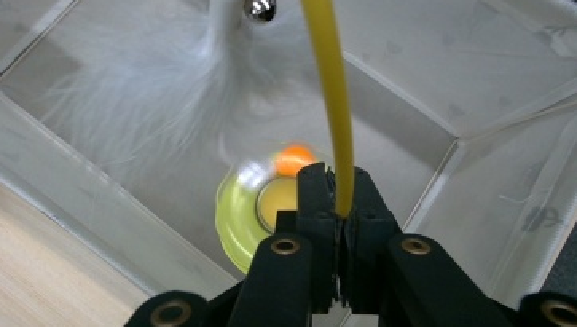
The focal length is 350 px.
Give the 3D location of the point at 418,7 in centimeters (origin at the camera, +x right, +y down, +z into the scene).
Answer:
(10.9, -13.1, 28.8)

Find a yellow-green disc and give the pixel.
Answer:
[236, 214]

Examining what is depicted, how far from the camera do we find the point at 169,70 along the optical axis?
38.9 cm

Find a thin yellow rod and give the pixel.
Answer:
(327,82)

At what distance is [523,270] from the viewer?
18.3 centimetres

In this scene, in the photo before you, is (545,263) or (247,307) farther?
(545,263)

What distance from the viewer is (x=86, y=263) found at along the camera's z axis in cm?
35.1

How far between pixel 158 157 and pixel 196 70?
0.104 meters

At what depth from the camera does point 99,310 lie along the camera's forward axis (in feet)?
1.123

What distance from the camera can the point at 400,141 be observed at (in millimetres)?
382

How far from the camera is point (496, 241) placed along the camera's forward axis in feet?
0.727

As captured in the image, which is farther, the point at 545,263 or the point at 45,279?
the point at 45,279

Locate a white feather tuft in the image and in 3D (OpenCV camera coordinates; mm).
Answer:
(193, 82), at (-104, -90, 387)

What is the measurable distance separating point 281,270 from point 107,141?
36.0 centimetres

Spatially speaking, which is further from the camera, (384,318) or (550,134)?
(550,134)

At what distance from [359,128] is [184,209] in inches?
8.14

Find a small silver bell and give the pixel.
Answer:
[259, 5]

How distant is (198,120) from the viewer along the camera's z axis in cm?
37.9

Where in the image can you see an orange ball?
(295, 160)

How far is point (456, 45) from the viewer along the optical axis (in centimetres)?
29.2

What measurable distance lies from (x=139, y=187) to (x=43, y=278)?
127 mm

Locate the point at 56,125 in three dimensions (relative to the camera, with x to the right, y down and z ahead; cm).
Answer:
(-24.5, -4.0, 37.2)
